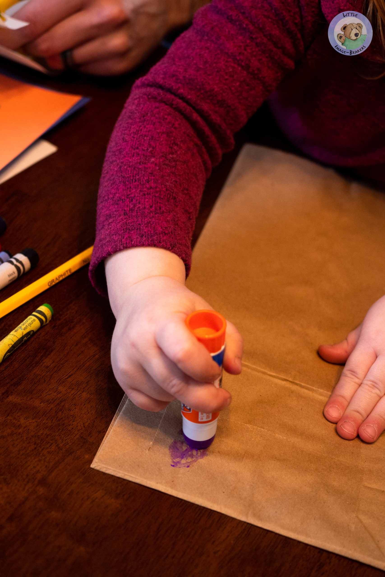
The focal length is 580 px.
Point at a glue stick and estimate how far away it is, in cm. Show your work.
Pixel: (216, 347)
Endpoints: (198, 447), (210, 310)
Size in the image = sqrt((210 - 198)^2 + (447 - 310)^2) = 138 px
True size ≈ 7.0 cm
Depth = focal length * true size / size in the image = 580 * 7.0 / 138 = 29.4 cm
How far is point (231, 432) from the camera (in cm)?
34.1
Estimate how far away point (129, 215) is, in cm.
35.3
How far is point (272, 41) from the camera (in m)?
0.405
